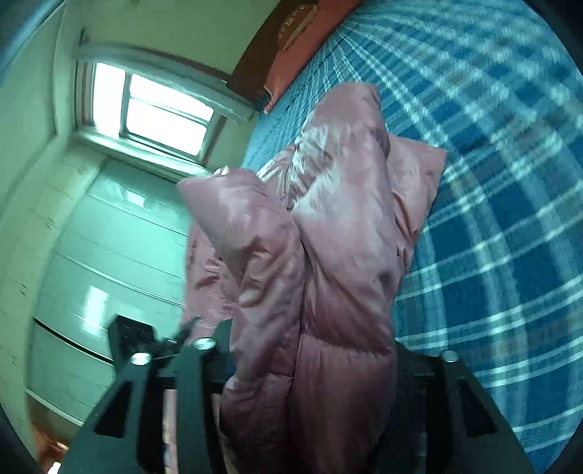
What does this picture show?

A crumpled piece of dusky pinkish-brown fabric is bunched up near a gripper, above a blue patterned cloth surface.

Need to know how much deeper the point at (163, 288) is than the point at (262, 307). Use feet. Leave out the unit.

5.7

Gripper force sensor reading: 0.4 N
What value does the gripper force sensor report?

0.4 N

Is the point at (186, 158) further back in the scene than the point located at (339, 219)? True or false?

true

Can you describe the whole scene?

A bunched-up, dusky mauve piece of fabric fills the middle of the view, with dark gripper parts at the bottom edge. Behind it is a blue textile with a diagonal woven or ribbed pattern. On the left, the tilted fisheye view shows a blurry, pale room with a bright window-like area.

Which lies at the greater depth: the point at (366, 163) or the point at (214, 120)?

point at (214, 120)

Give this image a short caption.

Crumpled mauve fabric over blue textile

